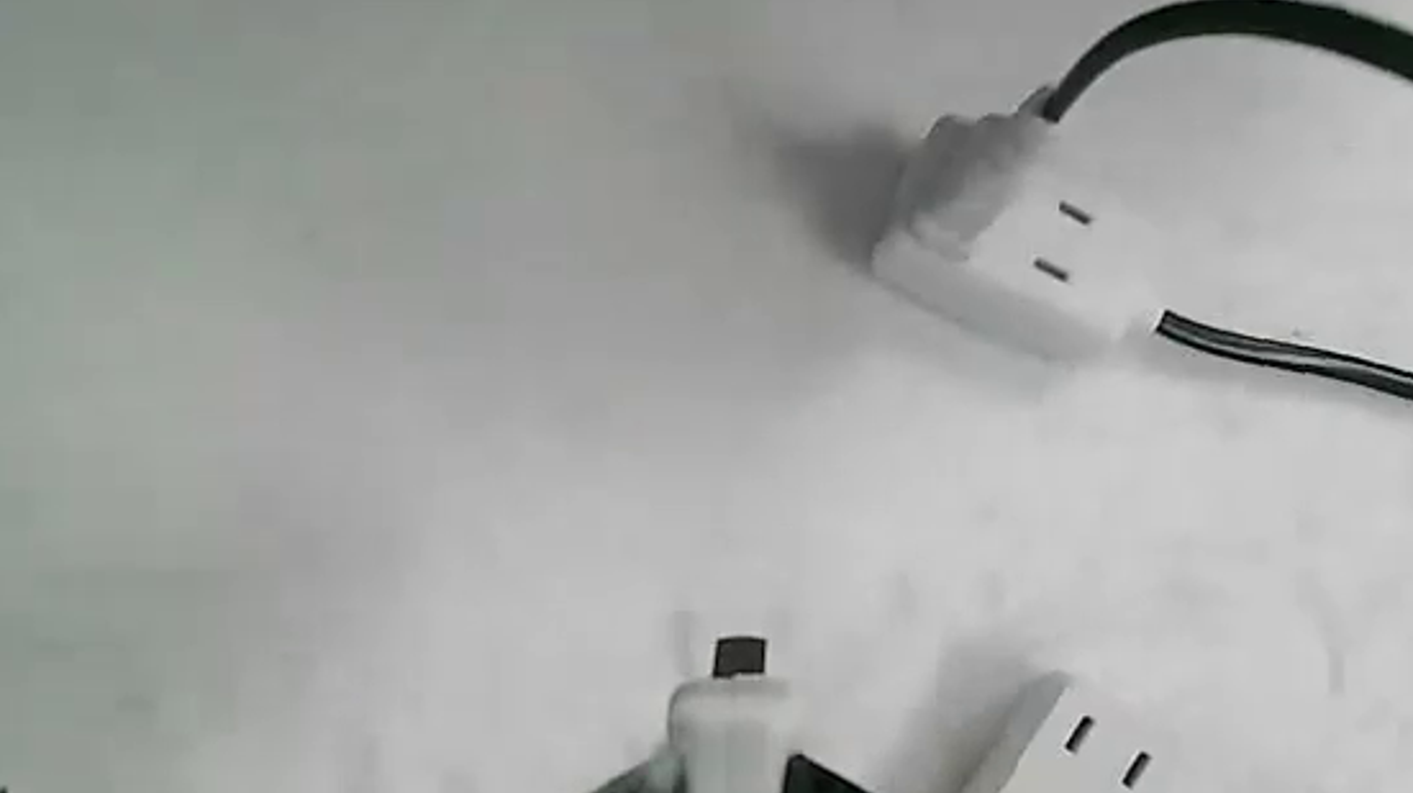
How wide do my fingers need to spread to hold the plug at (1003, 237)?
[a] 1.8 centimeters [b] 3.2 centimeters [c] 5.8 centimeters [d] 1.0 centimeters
b
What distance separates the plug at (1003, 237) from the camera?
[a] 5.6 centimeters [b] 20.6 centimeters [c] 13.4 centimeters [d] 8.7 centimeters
b
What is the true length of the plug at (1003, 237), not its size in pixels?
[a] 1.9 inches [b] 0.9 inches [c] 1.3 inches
a
